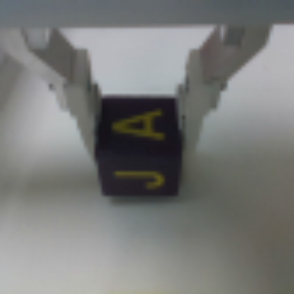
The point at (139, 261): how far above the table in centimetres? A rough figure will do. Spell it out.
Zero centimetres
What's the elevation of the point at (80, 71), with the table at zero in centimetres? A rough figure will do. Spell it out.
Six centimetres
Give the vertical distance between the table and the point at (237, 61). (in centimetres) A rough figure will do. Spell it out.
Seven centimetres
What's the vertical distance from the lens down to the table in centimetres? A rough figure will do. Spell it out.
Fifteen centimetres
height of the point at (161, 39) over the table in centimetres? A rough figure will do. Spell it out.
Zero centimetres
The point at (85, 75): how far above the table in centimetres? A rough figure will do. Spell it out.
Six centimetres
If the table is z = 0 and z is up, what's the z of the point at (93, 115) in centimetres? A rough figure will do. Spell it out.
Four centimetres
